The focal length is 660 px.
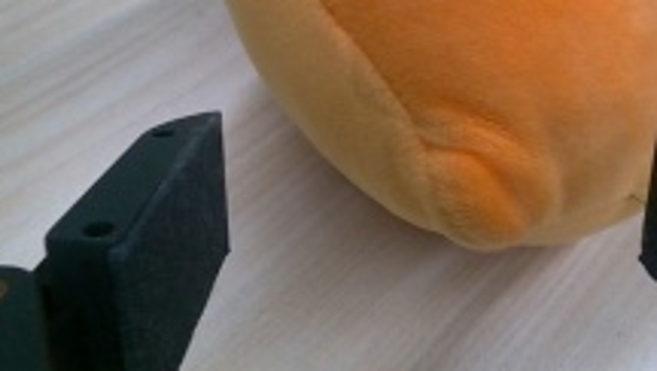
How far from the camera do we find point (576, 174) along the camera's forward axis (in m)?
0.110

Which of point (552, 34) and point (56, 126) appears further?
point (56, 126)

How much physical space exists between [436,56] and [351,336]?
0.076 m

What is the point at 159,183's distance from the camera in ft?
0.266

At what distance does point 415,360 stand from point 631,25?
90 millimetres

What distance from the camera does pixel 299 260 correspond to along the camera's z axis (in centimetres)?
16.9

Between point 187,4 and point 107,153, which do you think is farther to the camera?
point 187,4

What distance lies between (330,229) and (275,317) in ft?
0.088

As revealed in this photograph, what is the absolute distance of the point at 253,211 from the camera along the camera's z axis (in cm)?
17.4

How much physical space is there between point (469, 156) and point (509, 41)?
0.84 inches

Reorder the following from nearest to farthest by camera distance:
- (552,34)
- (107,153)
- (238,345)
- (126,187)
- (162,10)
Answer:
(126,187)
(552,34)
(238,345)
(107,153)
(162,10)

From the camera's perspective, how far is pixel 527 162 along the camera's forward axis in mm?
116

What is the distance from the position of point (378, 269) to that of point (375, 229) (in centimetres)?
1.1

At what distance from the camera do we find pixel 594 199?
0.110 meters

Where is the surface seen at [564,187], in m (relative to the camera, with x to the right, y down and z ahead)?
(0.044, 0.000, 0.122)

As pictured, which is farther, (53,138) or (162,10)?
(162,10)

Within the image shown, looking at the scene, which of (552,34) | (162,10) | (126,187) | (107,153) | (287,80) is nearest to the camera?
(126,187)

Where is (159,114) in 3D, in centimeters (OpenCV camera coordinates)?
(-4.6, -2.0, 18.6)

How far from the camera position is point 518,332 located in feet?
0.541

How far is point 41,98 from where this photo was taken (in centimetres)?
18.5

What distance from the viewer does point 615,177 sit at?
0.358 ft

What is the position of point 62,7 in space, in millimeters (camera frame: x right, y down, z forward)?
(-80, -54, 202)

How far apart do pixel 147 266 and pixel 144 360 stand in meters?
0.010
